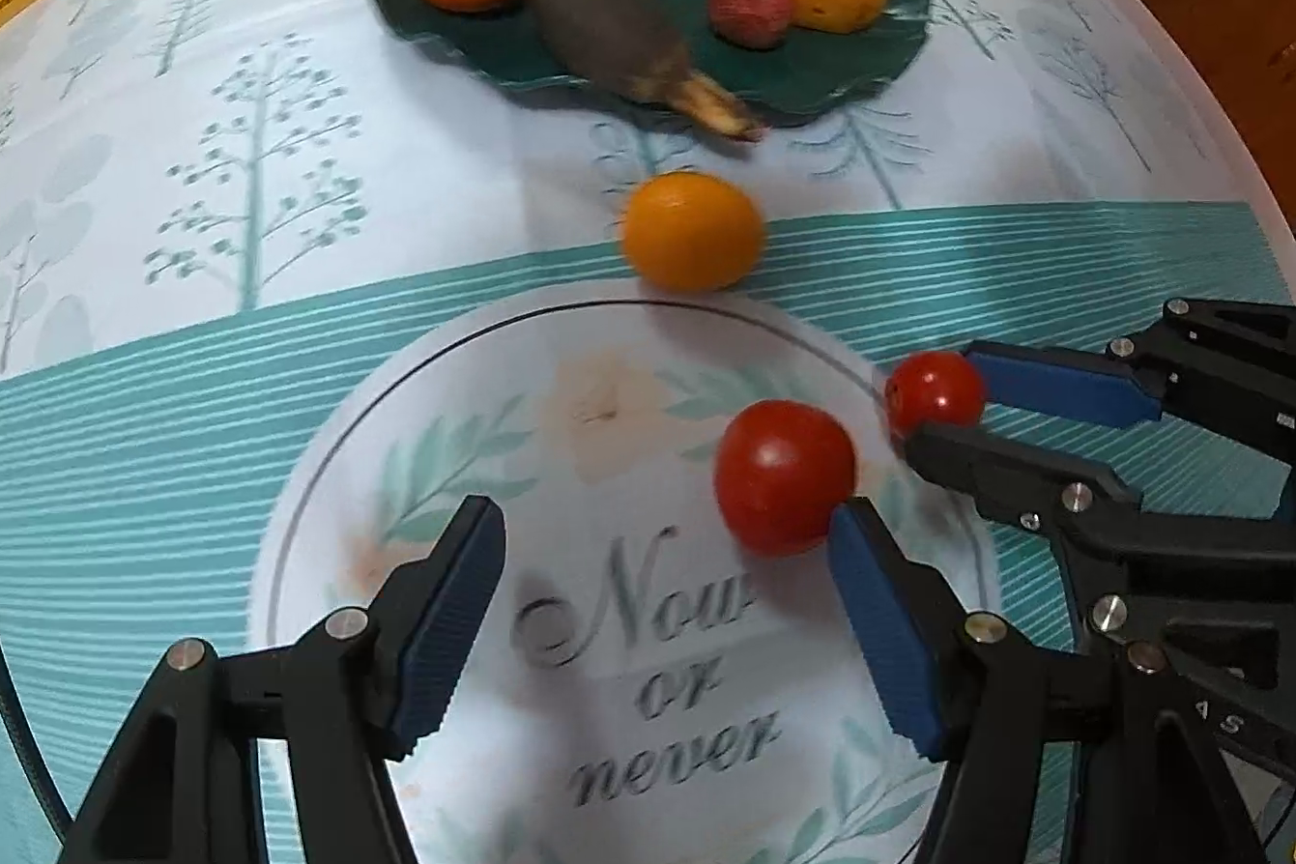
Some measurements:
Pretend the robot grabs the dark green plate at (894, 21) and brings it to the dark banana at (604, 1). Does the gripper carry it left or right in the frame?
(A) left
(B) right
A
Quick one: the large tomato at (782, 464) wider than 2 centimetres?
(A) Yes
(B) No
A
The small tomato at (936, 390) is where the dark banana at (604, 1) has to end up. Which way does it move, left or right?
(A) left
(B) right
B
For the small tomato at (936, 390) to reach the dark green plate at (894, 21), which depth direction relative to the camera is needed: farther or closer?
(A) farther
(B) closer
A
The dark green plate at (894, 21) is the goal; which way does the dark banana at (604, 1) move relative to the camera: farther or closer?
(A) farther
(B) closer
A
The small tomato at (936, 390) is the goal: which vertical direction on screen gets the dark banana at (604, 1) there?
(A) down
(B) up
A
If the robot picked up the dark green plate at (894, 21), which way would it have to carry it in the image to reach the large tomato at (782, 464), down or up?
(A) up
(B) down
B
